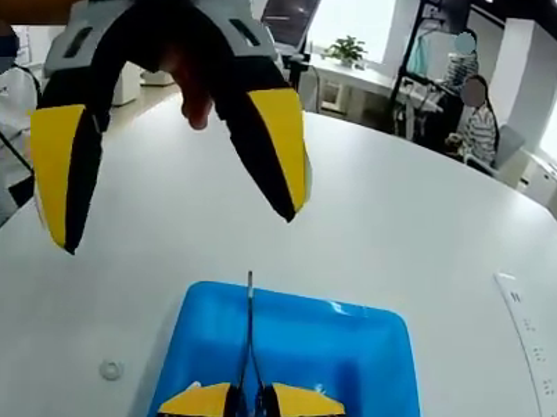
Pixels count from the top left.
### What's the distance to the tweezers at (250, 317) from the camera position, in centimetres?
around 15 centimetres

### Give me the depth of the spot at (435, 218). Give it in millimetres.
around 373 millimetres

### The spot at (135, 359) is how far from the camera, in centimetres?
around 15 centimetres

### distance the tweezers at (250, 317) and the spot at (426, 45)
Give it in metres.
around 1.87 metres

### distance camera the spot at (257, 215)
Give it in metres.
around 0.29 metres

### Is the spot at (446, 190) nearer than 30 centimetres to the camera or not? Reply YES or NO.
NO

